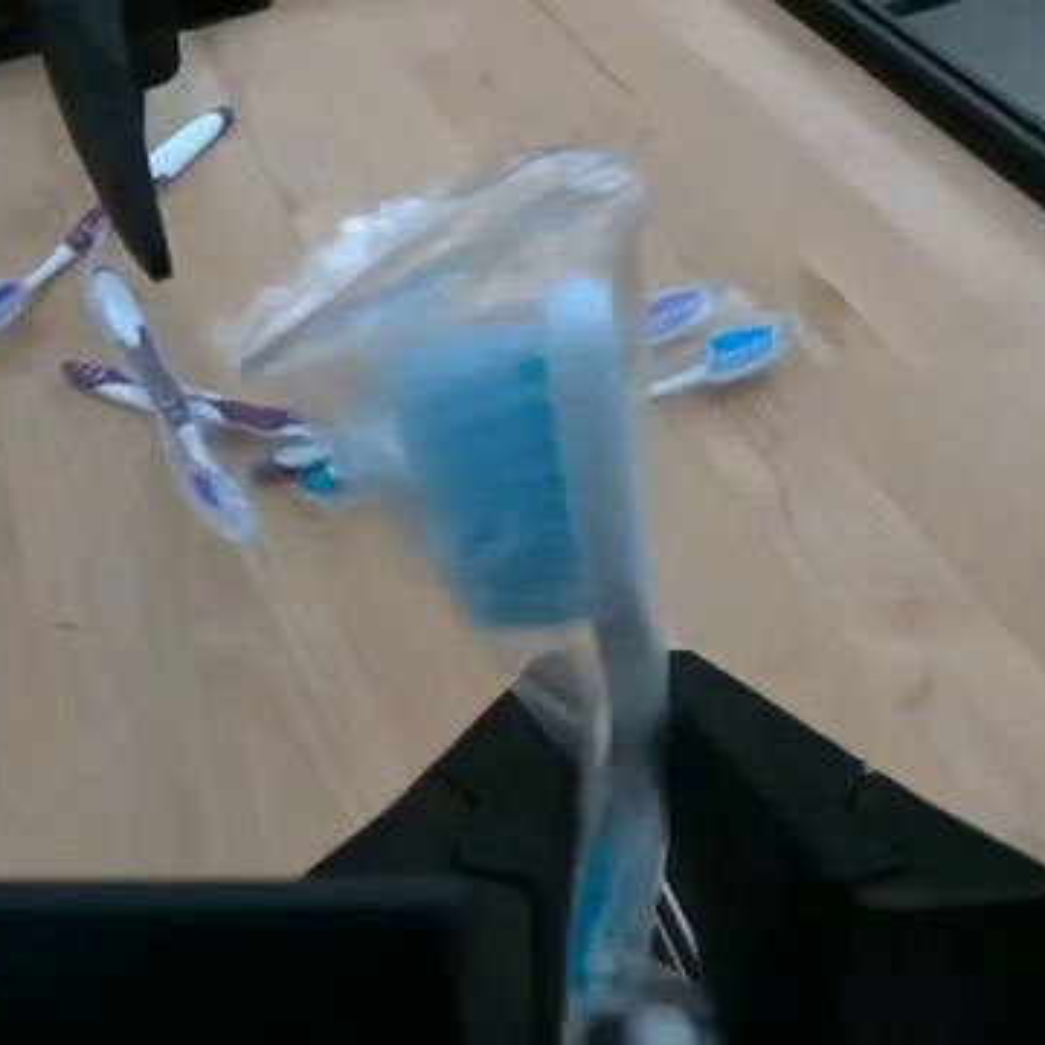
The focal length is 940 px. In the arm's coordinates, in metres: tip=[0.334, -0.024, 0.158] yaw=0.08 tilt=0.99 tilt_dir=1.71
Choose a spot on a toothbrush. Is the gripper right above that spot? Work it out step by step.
Toothbrush: pixel (213, 492)
Spot straight below the gripper: (615, 684)
Offset right in the picture ~ -0.137 m
Offset up in the picture ~ 0.157 m
Picture right, in the arm's axes = (cos(yaw), sin(yaw)) = (cos(0.08), sin(0.08)) = (0.997, 0.080)
Picture up, in the arm's axes = (-sin(yaw), cos(yaw)) = (-0.080, 0.997)
Move = offset right * picture right + offset up * picture up = -0.137 * (0.997, 0.080) + 0.157 * (-0.080, 0.997) = (-0.149, 0.146) m
New position = tip + move = (0.334, -0.024) + (-0.149, 0.146) = (0.185, 0.122) m
Length of the move = sqrt((-0.149)**2 + 0.146**2) = 0.209 m
Lined up (within 0.02 m)? 0.209 >= 0.02, so no
